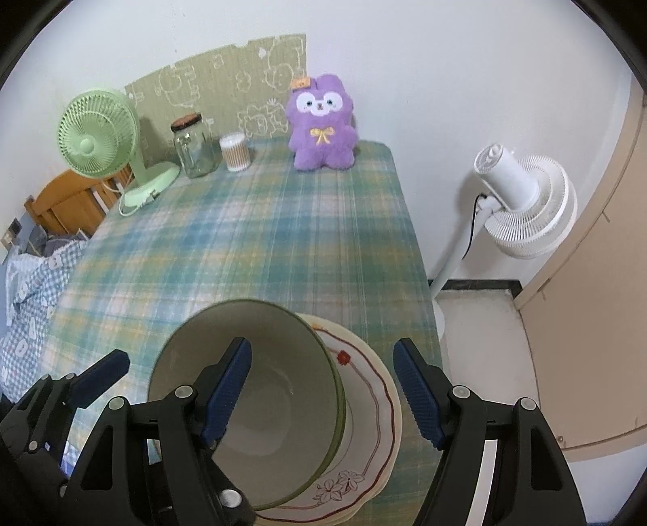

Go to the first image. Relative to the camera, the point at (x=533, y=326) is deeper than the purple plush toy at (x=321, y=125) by 0.479 m.
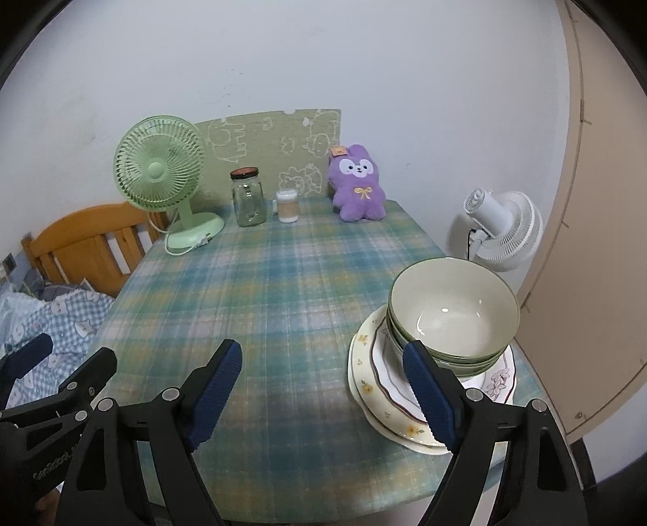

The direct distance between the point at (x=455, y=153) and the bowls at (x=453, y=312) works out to 0.690 m.
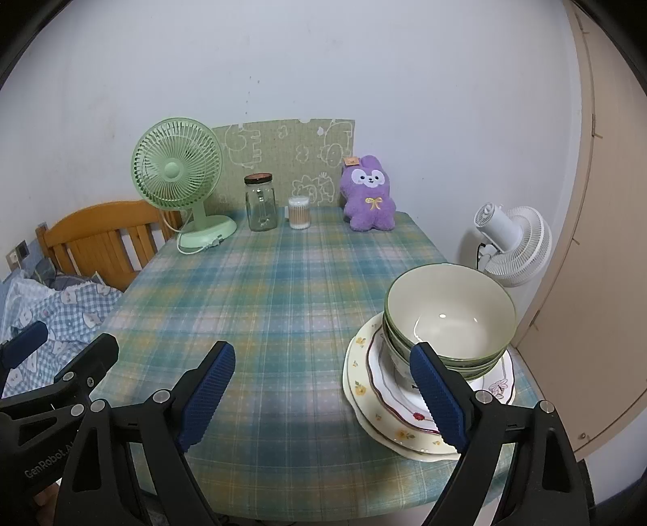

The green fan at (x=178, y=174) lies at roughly 0.421 m from the camera.
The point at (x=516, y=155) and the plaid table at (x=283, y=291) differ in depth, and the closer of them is the plaid table at (x=283, y=291).
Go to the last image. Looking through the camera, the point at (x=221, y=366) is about 0.094 m away.
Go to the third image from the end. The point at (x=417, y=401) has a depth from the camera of 0.083 m.
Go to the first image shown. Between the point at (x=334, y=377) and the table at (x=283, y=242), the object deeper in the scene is the table at (x=283, y=242).
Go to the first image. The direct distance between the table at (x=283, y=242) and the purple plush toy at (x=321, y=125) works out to 0.247 m.
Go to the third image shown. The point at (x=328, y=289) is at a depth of 0.429 m.
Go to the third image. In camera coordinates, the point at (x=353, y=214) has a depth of 0.614 m.
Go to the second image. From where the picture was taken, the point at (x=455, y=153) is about 0.668 m away.
